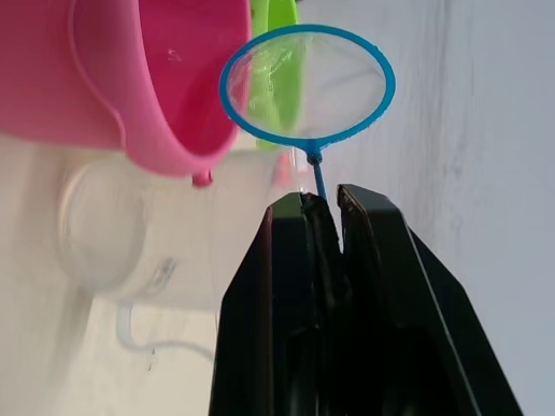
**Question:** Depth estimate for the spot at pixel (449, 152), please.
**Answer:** Looks like 65.2 centimetres.

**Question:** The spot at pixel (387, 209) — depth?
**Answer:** 7.4 centimetres, roughly.

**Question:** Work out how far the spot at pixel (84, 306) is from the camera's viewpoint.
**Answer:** Estimated at 23.5 centimetres.

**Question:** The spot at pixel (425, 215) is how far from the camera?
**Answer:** Depth: 67.0 centimetres.

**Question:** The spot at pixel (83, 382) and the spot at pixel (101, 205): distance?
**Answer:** 10.2 centimetres

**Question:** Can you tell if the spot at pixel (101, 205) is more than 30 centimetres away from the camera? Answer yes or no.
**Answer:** no

